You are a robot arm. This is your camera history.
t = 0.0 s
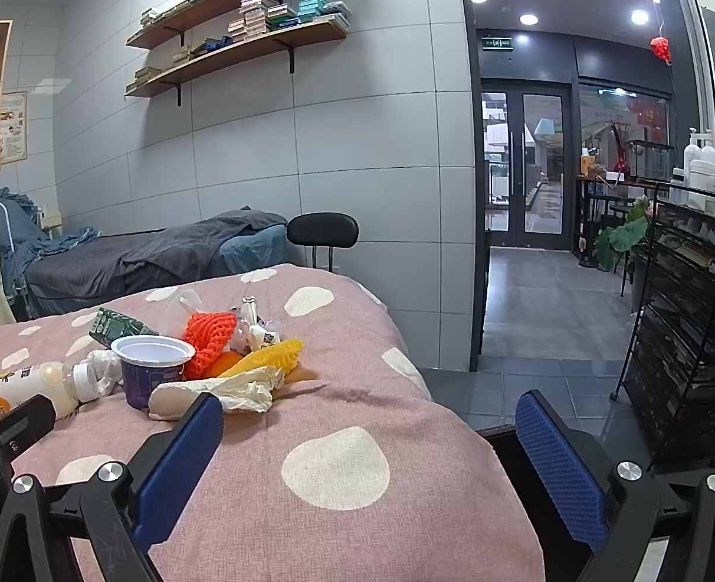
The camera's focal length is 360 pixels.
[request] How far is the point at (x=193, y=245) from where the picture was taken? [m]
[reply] 1.01 m
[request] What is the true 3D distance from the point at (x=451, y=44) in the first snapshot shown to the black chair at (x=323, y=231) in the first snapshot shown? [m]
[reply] 0.90 m
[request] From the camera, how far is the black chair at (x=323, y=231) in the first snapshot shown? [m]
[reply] 1.37 m
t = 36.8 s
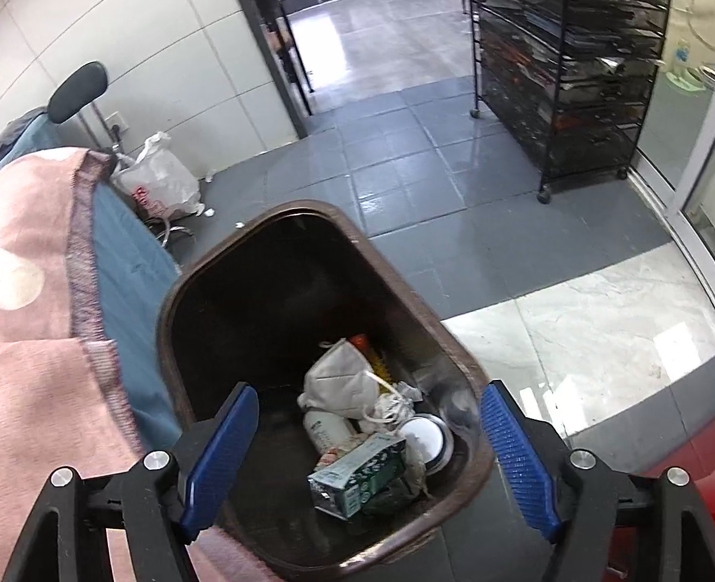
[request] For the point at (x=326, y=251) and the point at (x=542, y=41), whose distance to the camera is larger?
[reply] The point at (x=542, y=41)
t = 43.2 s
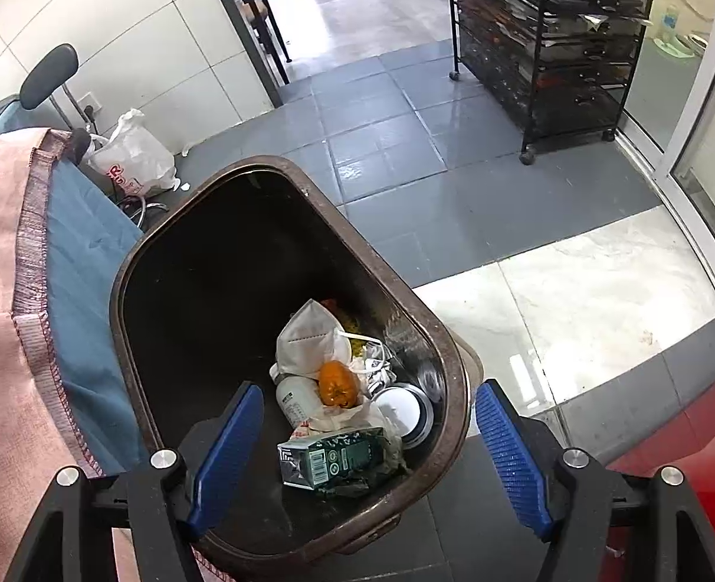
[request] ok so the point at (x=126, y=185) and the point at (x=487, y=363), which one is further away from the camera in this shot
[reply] The point at (x=126, y=185)
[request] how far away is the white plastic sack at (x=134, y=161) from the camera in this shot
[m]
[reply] 1.01 m
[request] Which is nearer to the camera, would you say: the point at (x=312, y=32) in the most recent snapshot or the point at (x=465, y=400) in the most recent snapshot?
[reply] The point at (x=465, y=400) in the most recent snapshot
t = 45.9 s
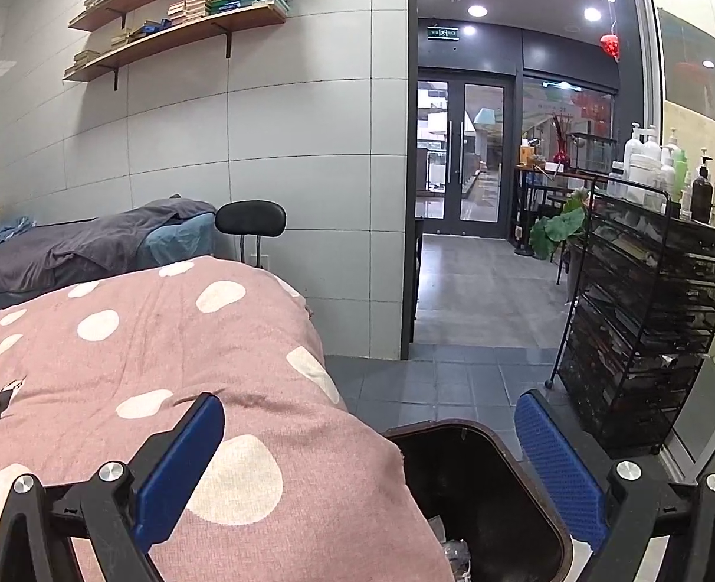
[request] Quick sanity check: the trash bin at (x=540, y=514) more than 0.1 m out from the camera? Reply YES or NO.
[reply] YES
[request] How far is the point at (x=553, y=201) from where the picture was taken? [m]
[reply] 3.71 m
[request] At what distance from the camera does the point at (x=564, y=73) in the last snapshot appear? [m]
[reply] 3.39 m
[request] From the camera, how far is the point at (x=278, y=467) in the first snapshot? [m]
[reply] 0.21 m
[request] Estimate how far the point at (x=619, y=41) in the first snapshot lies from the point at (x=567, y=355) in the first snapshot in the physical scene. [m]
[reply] 4.13 m
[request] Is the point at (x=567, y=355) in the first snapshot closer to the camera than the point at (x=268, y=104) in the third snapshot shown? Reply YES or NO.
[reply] NO
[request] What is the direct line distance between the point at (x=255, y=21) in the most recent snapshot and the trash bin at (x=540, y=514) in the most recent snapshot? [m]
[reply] 1.64 m
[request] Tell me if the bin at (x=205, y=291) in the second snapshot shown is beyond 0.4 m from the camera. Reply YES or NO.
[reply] NO
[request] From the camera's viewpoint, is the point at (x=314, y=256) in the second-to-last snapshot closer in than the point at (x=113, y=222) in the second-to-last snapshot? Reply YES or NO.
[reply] YES
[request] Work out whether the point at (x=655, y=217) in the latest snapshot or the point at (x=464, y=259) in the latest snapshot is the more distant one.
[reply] The point at (x=464, y=259) in the latest snapshot
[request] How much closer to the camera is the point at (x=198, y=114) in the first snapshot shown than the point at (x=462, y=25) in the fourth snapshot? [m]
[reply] 1.86 m
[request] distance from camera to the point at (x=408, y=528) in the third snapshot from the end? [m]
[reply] 0.18 m
